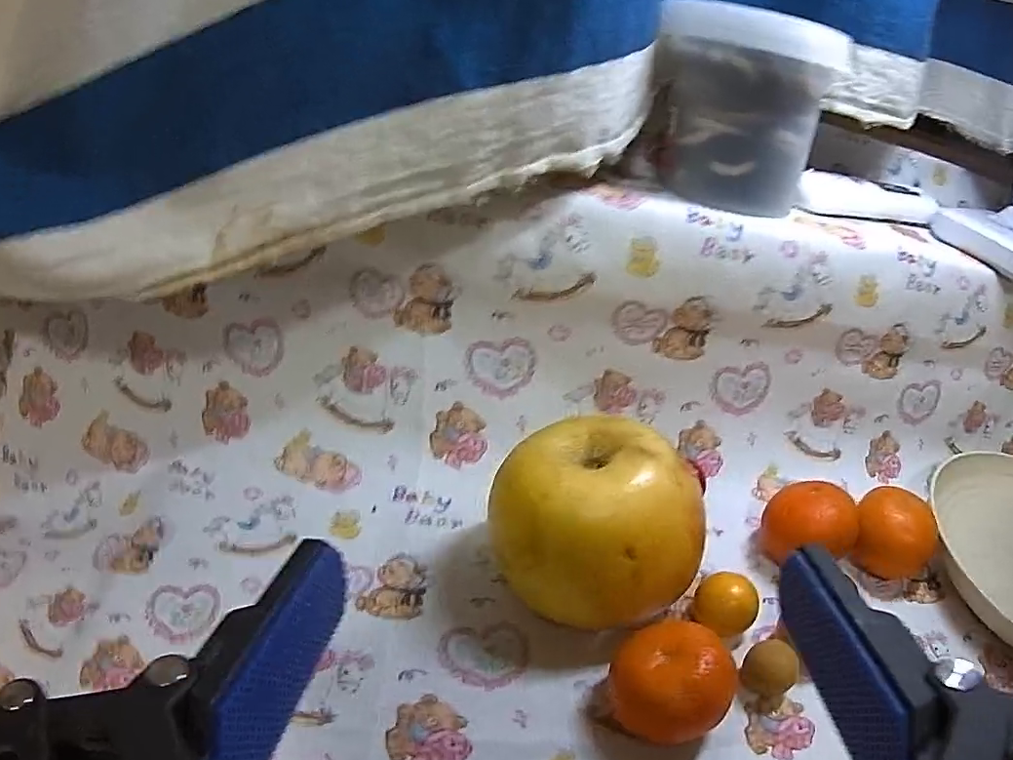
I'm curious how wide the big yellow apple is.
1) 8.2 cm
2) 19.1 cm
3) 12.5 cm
1) 8.2 cm
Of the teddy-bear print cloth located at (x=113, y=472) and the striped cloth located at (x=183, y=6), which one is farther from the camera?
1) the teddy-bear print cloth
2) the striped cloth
1) the teddy-bear print cloth
